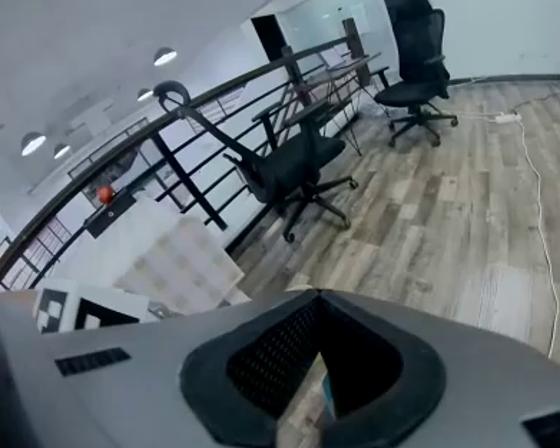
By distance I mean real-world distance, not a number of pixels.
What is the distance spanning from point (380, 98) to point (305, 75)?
3.269ft

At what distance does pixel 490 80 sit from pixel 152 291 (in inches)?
137.78

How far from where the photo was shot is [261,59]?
3.938 meters

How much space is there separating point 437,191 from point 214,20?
5211mm

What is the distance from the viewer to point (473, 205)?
852mm

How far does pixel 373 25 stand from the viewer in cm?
296.9

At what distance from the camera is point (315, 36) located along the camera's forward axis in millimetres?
3909

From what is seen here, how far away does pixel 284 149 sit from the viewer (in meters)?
1.359

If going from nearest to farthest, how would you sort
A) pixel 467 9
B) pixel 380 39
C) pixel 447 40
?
pixel 467 9 < pixel 447 40 < pixel 380 39

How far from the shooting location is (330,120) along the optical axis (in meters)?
2.427

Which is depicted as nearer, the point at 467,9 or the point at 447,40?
the point at 467,9

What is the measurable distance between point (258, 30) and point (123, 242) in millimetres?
5389

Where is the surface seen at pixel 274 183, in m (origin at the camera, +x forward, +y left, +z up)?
(1.046, 0.031, 0.194)

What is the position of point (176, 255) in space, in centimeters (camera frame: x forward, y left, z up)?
(50.3, 24.1, -7.7)

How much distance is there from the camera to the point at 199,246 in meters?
0.537

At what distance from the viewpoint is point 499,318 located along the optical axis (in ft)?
1.718

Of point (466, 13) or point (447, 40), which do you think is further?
point (447, 40)

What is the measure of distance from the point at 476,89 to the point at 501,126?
1079 millimetres

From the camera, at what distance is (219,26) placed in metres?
3.501

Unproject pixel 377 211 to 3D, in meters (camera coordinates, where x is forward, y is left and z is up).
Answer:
(1.196, -0.575, 0.065)

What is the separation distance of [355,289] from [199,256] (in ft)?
2.317

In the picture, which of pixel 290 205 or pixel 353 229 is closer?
pixel 353 229

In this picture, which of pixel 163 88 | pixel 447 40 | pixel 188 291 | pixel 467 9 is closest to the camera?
pixel 188 291
